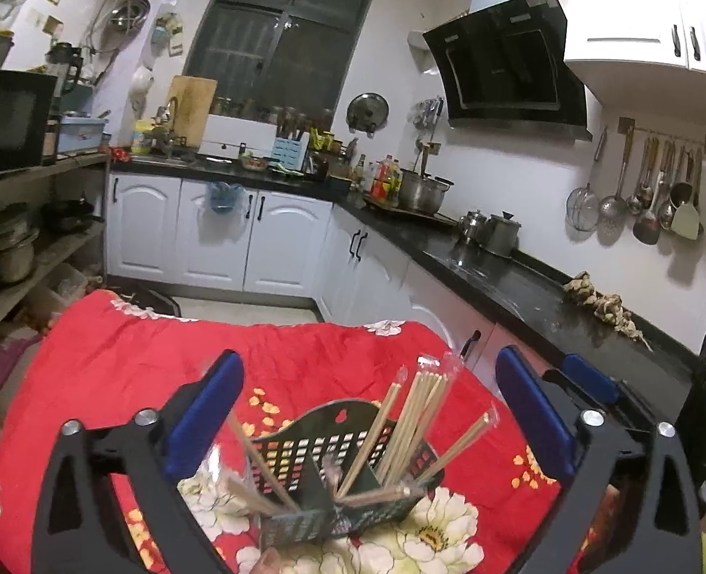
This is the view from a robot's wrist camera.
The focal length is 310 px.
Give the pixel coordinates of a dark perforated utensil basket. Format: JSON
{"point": [338, 444]}
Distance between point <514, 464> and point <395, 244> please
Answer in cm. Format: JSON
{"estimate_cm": 77.2}
